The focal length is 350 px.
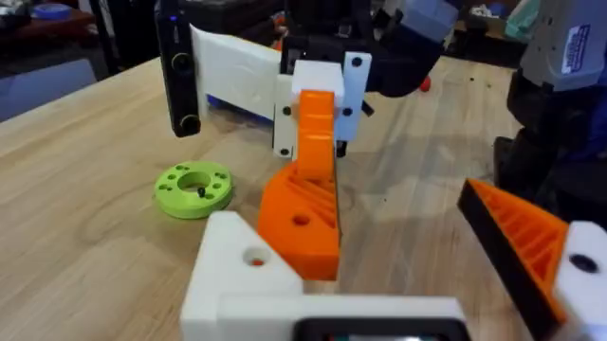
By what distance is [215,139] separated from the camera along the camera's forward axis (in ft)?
1.698

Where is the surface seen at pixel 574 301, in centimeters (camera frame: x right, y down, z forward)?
(9.7, 4.5, 12.2)

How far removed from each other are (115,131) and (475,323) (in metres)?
0.523

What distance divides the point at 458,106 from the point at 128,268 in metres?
0.608

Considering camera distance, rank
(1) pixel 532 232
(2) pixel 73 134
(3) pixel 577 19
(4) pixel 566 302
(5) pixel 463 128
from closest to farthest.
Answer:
(4) pixel 566 302, (1) pixel 532 232, (3) pixel 577 19, (2) pixel 73 134, (5) pixel 463 128

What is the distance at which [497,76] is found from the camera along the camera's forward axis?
0.798 metres

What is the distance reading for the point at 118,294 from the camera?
30.8 cm

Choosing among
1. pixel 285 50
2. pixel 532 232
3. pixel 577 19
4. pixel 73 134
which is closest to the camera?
pixel 532 232

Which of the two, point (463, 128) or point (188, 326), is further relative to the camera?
point (463, 128)

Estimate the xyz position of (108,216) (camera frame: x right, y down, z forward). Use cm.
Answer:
(-21.3, 4.7, 38.3)

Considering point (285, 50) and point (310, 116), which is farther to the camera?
point (285, 50)

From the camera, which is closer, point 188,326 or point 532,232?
point 188,326

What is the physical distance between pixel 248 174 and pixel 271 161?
4.3 centimetres

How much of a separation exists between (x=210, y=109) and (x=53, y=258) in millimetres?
332

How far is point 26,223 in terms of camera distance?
367 millimetres

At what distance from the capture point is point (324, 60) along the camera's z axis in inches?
9.85

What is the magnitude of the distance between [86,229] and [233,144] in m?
0.219

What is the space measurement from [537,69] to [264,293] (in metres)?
0.393

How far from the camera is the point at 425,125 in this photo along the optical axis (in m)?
0.590

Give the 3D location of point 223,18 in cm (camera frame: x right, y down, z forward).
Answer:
(-15.1, -30.4, 67.5)

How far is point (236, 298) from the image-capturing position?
0.128 m

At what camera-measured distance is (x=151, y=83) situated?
2.156ft

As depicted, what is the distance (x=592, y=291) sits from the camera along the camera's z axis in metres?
0.125
